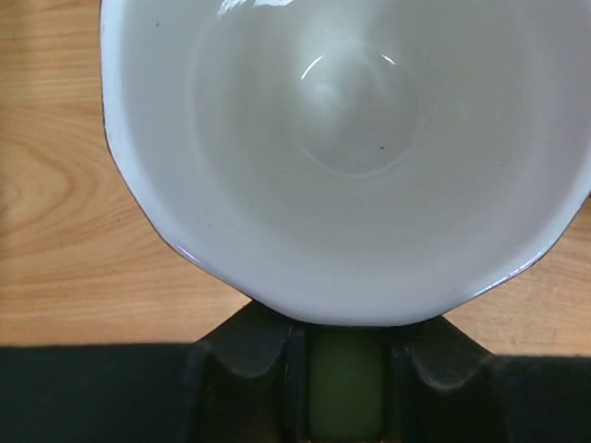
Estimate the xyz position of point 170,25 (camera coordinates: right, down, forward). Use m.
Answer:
(-0.022, -0.035, 0.092)

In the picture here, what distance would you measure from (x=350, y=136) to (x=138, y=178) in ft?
0.172

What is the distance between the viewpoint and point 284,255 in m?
0.092

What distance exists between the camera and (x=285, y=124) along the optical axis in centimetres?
11.8

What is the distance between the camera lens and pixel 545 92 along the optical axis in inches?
3.44

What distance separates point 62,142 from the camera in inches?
8.38

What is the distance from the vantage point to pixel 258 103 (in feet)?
0.369

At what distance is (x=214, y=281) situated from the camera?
0.216 m

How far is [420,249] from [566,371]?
5.8 cm

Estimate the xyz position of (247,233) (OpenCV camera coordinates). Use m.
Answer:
(-0.008, 0.002, 0.093)

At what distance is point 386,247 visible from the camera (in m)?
0.093

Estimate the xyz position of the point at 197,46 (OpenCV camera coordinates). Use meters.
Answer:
(-0.018, -0.033, 0.098)

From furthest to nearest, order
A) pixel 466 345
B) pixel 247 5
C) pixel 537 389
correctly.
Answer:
1. pixel 247 5
2. pixel 466 345
3. pixel 537 389

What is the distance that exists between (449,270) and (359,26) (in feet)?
0.200

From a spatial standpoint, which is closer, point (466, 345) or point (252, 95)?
point (466, 345)

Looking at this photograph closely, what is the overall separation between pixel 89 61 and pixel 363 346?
0.554 feet

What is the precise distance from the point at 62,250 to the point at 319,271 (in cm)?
16.4

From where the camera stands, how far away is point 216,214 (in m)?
0.093

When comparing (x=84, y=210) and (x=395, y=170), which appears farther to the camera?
(x=84, y=210)

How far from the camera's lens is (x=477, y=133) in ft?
0.328

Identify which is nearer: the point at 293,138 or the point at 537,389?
the point at 537,389

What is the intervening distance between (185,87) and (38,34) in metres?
0.143

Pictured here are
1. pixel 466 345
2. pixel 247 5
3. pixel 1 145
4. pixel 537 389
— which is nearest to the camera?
pixel 537 389
